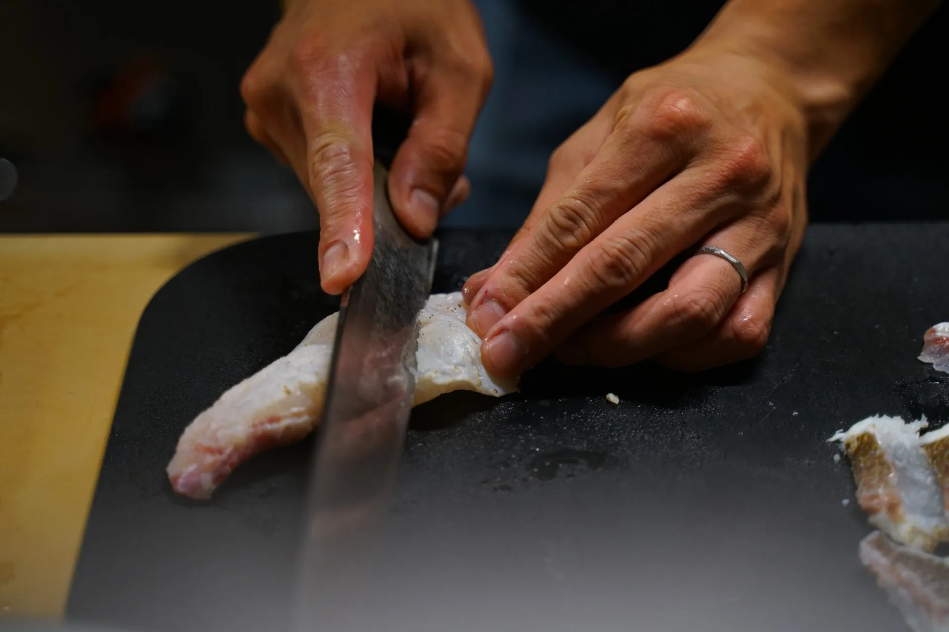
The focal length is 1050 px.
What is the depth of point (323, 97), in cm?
41.8
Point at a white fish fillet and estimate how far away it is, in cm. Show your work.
Location: (305, 394)
Opposite edges: (168, 465), (475, 335)
Size in pixels = √((475 - 168)² + (465 - 335)²) = 333 px
Real size ≈ 12.0 cm
Depth = focal length · real size / size in pixels = 1050 · 12.0 / 333 = 37.8 cm
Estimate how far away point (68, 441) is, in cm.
39.1
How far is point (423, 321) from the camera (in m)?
0.41
